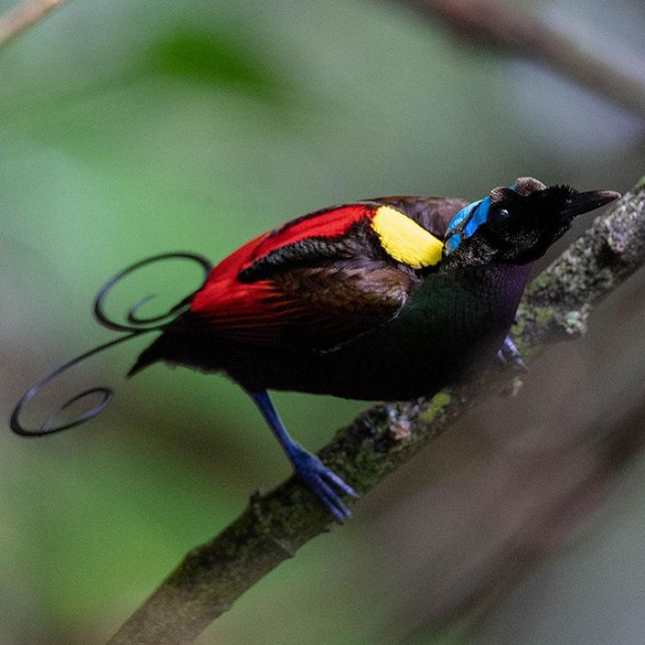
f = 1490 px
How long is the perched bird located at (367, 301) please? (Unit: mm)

190 mm

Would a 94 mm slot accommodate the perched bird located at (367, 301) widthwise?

Yes

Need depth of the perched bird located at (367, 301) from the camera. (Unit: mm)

435 mm

